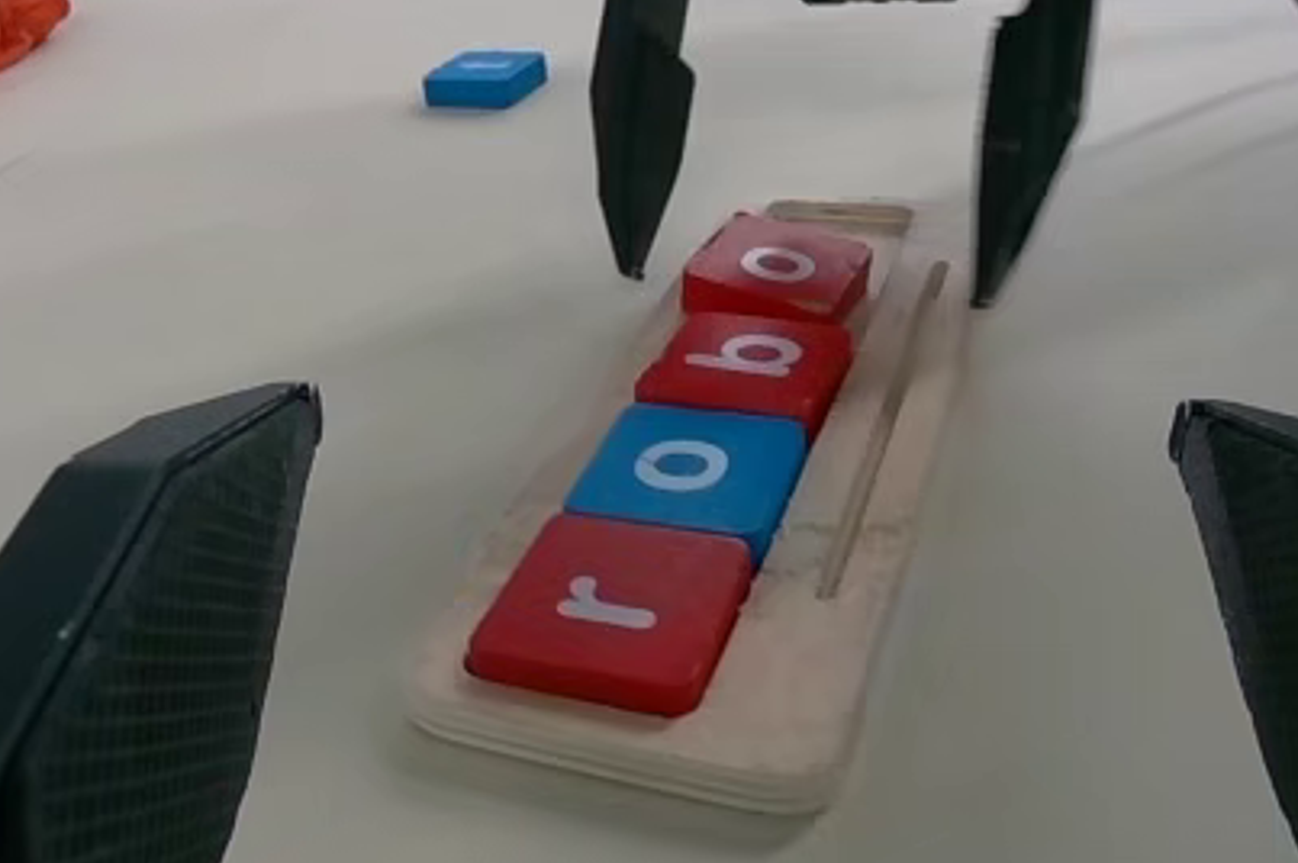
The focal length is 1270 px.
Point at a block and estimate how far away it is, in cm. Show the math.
Position in the image: (613, 610)
Edges: (503, 588), (730, 634)
Size in the image = sqrt((730 - 503)^2 + (634 - 588)^2) = 232 px
Actual size ≈ 3.2 cm
Depth = focal length * actual size / size in the image = 1270 * 3.2 / 232 = 17.5 cm
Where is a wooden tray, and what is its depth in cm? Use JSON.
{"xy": [764, 745], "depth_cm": 15.1}
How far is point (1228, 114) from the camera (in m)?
0.337
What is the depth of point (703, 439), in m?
0.198
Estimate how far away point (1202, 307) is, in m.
0.246
